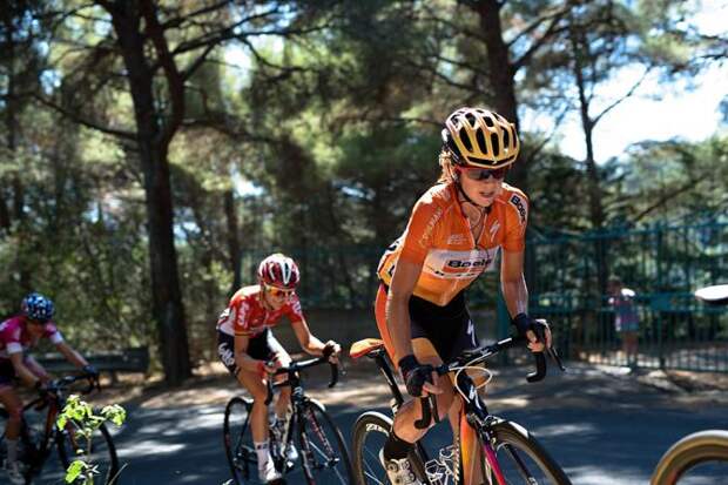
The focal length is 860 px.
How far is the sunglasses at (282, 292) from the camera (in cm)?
614.5
